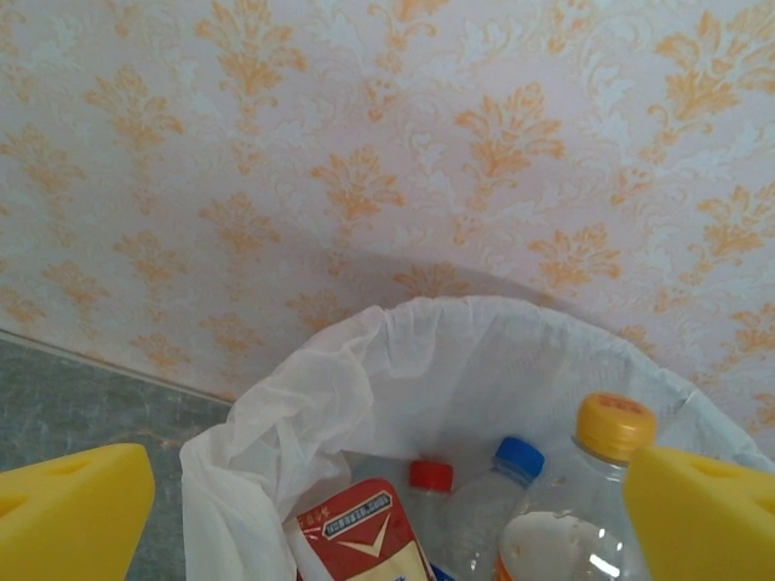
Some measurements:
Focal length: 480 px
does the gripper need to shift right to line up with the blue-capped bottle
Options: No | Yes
Yes
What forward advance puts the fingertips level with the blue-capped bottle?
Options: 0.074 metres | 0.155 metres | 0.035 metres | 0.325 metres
0.155 metres
